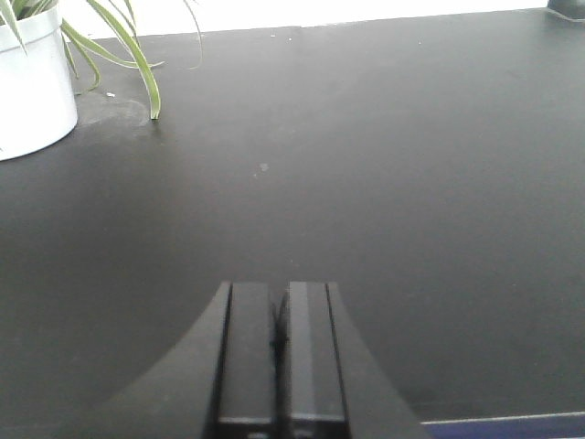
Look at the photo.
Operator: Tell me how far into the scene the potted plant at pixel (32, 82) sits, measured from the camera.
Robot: 17.2 in, roughly.
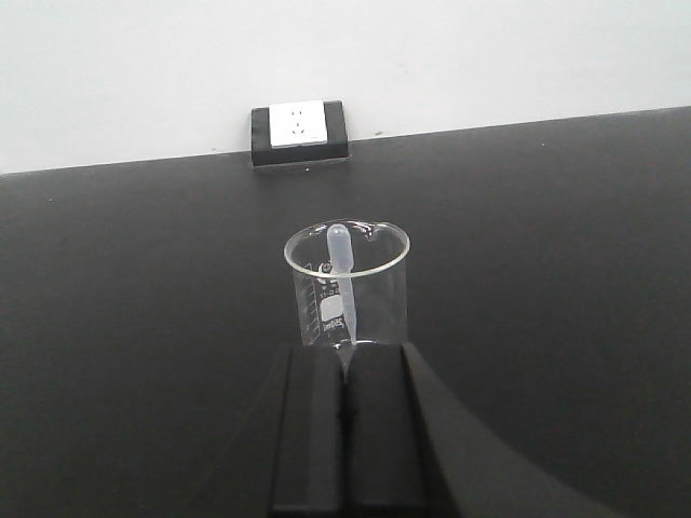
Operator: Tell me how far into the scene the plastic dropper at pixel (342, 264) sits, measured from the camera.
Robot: 13.8 in, roughly.
